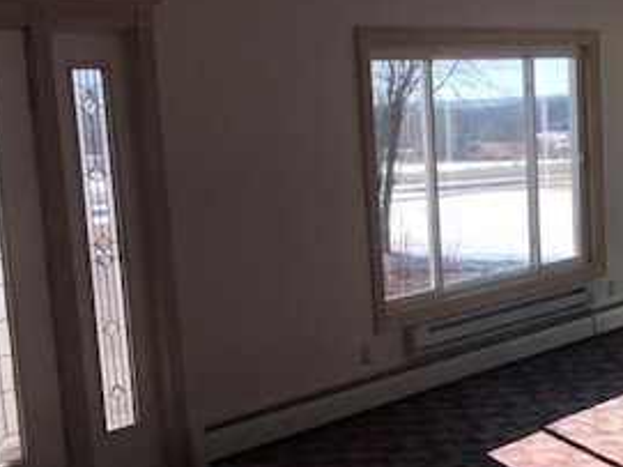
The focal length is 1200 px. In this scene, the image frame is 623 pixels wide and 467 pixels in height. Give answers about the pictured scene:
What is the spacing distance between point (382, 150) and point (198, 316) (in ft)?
5.22

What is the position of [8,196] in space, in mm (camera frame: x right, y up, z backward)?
(-1215, 145, -5068)

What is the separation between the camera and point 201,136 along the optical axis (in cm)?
568

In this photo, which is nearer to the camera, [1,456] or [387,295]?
[1,456]

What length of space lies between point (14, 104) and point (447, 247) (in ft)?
9.46

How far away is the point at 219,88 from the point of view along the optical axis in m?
5.75

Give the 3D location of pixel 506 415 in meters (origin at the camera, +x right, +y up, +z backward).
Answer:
(1.02, -0.95, -6.21)

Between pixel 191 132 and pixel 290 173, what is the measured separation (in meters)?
0.63

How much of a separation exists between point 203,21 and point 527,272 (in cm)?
293

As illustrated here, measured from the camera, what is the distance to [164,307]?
555cm

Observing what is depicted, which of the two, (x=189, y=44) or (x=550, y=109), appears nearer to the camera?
(x=189, y=44)

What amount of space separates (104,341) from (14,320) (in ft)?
1.48

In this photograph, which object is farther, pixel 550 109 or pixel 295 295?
pixel 550 109

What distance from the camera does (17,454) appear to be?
5164 millimetres

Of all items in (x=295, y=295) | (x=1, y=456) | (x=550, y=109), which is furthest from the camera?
(x=550, y=109)

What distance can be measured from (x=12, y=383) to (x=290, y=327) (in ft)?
4.90

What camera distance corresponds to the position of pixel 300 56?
19.9 feet

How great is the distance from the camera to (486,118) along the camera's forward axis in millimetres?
7305

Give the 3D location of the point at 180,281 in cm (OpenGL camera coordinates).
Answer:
(-59, -22, -562)

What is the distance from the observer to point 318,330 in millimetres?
6244

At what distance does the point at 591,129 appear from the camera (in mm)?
7939

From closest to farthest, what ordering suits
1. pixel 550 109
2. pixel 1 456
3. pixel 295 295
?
pixel 1 456 < pixel 295 295 < pixel 550 109

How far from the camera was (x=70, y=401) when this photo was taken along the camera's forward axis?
527 centimetres
